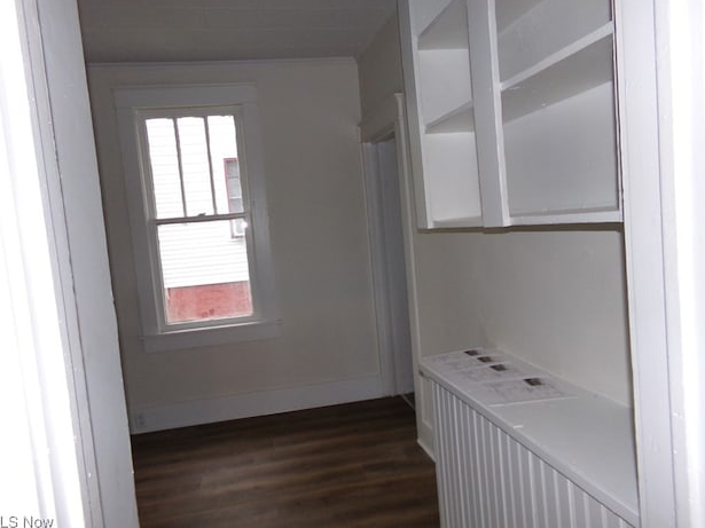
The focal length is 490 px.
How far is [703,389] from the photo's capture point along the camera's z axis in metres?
0.58

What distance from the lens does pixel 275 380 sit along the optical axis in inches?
156

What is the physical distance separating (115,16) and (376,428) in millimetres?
3053

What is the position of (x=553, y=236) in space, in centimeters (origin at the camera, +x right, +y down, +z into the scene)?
(67, -9, 165)

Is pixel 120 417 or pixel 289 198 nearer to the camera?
pixel 120 417

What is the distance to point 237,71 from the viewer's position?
12.2 feet

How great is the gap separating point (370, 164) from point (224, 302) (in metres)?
1.59

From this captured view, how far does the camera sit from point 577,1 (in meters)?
1.36

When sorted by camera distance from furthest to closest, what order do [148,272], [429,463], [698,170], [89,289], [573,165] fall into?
[148,272], [429,463], [573,165], [89,289], [698,170]

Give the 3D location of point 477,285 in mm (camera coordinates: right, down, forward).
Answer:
(578, 100, 2290)

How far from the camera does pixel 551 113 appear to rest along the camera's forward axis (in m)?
1.53

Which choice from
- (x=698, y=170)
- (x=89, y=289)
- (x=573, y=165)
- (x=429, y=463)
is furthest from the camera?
(x=429, y=463)

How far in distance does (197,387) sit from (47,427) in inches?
140

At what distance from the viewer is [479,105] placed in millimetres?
1391

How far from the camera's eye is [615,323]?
141cm

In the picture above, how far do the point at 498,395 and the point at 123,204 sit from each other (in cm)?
309

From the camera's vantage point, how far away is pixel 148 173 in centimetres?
369

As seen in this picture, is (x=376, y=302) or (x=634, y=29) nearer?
(x=634, y=29)

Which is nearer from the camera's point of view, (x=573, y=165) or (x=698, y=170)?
(x=698, y=170)

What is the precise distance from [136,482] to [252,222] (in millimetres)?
1925

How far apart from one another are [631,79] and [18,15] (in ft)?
2.32

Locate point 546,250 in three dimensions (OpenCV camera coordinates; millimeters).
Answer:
(663, -47, 1696)

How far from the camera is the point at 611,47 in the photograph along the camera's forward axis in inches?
39.6
